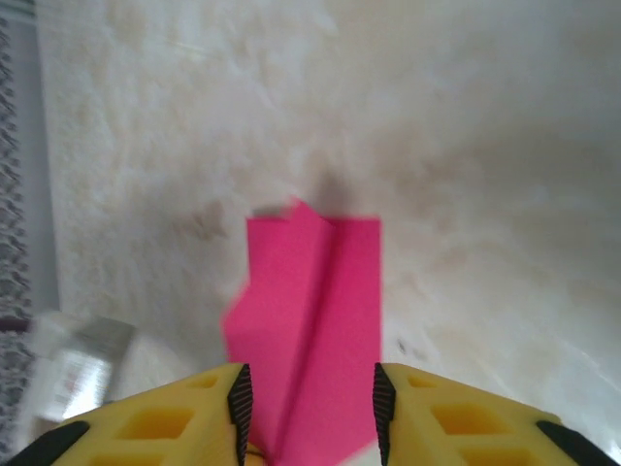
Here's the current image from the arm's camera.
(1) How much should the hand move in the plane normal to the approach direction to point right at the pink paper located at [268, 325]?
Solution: It's 2.2 cm left and 5.2 cm down.
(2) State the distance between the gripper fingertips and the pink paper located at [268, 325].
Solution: Distance is 10.2 cm.
